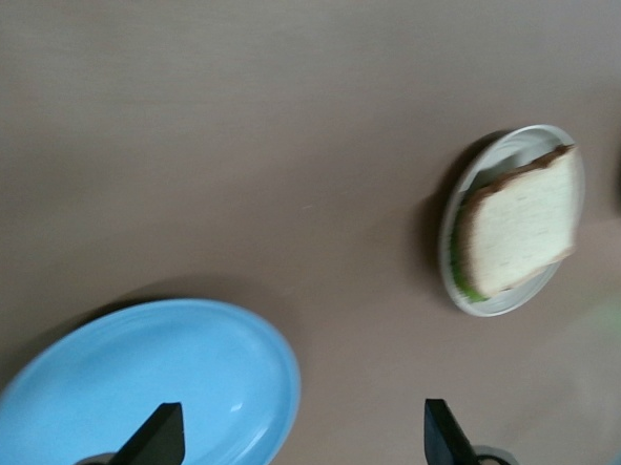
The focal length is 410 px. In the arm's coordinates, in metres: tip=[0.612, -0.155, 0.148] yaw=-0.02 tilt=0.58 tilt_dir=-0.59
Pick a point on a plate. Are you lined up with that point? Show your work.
Plate: pixel (201, 354)
Going straight down, the gripper lands at: (210, 271)
Gap right in the picture ≈ -0.017 m
Gap up in the picture ≈ -0.059 m
Picture right, in the arm's axes = (cos(yaw), sin(yaw)) = (cos(-0.02), sin(-0.02)) = (1.000, -0.020)
Picture up, in the arm's axes = (-sin(yaw), cos(yaw)) = (0.020, 1.000)
Move = gap right × picture right + gap up × picture up = -0.017 × (1.000, -0.020) + (-0.059) × (0.020, 1.000) = (-0.018, -0.059) m
New position = tip + move = (0.612, -0.155) + (-0.018, -0.059) = (0.594, -0.214) m
Distance to move = √((-0.018)² + (-0.059)²) = 0.062 m
Lined up (within 0.02 m)? 0.062 ≥ 0.02, so no
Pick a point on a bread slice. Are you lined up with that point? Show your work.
Bread slice: pixel (516, 225)
Going straight down, the gripper lands at: (210, 271)
Gap right in the picture ≈ 0.255 m
Gap up in the picture ≈ 0.007 m
Picture right, in the arm's axes = (cos(yaw), sin(yaw)) = (cos(-0.02), sin(-0.02)) = (1.000, -0.020)
Picture up, in the arm's axes = (-sin(yaw), cos(yaw)) = (0.020, 1.000)
Move = gap right × picture right + gap up × picture up = 0.255 × (1.000, -0.020) + 0.007 × (0.020, 1.000) = (0.255, 0.002) m
New position = tip + move = (0.612, -0.155) + (0.255, 0.002) = (0.867, -0.153) m
Distance to move = √(0.255² + 0.002²) = 0.255 m
Lined up (within 0.02 m)? 0.255 ≥ 0.02, so no
